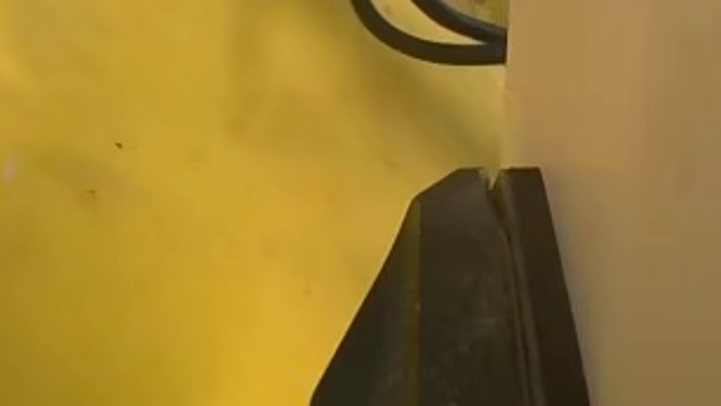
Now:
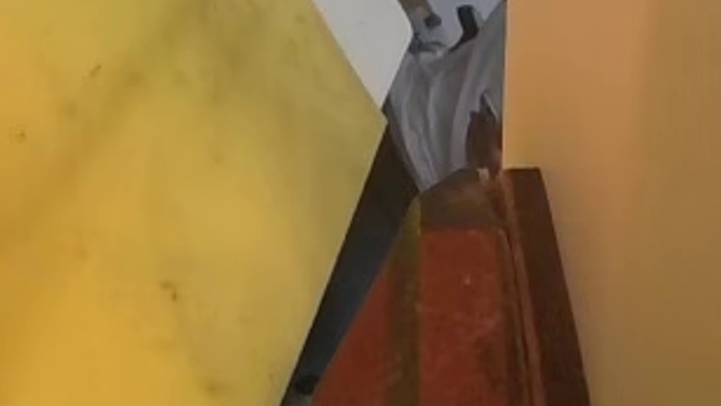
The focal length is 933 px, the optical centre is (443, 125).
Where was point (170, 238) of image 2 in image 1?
[351, 237]
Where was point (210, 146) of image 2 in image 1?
[380, 153]
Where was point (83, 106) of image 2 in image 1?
[252, 127]
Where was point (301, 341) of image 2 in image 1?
hidden
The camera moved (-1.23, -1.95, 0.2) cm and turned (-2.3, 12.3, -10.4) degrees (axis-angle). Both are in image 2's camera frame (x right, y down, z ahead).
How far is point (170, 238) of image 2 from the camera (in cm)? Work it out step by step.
Match in image 1: (351, 237)
Lens distortion: small
Corrected for the turn = (351, 237) rotated by (2.3, -12.3, 10.4) degrees = (126, 166)
Disparity in y = 166 − 238 = -72 px
Pixels from centre = 166 − 125 = 41 px
Depth = (focal length × move down − pixels from centre × move ahead) ÷ disparity = (933 × (-1.95) − 41 × 0.2) ÷ (-72) = (-1819.35 − 8.2) ÷ (-72) = -1827.55 ÷ (-72) = 25.4 cm
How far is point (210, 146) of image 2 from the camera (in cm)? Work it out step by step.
Match in image 1: (380, 153)
Lens distortion: small
Corrected for the turn = (380, 153) rotated by (2.3, -12.3, 10.4) degrees = (173, 85)
Disparity in y = 85 − 146 = -61 px
Pixels from centre = 85 − 125 = -40 px
Depth = (focal length × move down − pixels from centre × move ahead) ÷ disparity = (933 × (-1.95) − (-40) × 0.2) ÷ (-61) = (-1819.35 − (-8)) ÷ (-61) = -1811.35 ÷ (-61) = 29.7 cm
